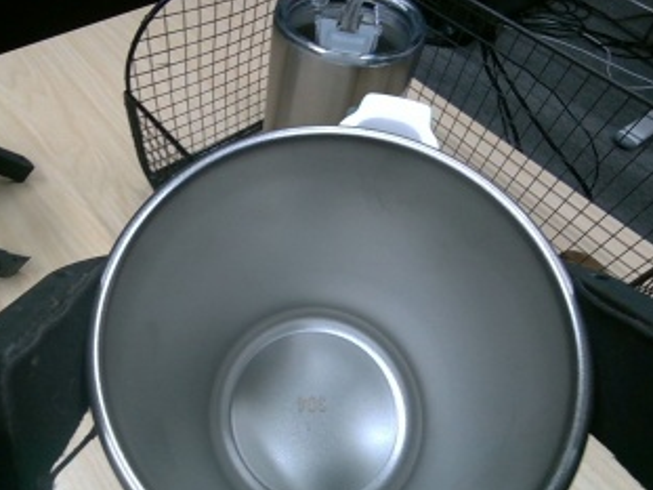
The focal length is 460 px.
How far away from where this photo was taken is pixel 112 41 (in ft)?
1.623

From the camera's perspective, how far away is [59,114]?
1.384ft

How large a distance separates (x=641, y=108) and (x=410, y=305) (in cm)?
198.5

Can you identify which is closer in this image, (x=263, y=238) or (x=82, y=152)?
(x=263, y=238)

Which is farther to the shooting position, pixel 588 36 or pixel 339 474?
pixel 588 36

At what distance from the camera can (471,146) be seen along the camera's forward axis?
48.5 centimetres

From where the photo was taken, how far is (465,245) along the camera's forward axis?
95 millimetres

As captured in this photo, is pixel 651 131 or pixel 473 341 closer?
pixel 473 341

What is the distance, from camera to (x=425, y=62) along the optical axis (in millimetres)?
1698

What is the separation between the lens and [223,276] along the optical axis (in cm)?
9.9

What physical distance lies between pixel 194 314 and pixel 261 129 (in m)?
0.380

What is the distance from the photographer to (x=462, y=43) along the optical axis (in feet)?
5.722

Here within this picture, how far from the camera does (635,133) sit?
1.583 m

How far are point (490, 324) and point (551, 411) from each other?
0.74 inches

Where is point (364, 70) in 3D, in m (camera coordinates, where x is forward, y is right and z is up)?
(0.244, 0.019, 0.092)

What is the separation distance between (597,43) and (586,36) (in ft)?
0.154

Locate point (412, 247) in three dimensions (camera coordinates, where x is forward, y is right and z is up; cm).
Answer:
(10.1, 1.8, 0.0)

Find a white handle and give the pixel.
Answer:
(387, 112)

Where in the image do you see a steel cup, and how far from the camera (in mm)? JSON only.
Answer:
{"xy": [332, 341], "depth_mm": 113}
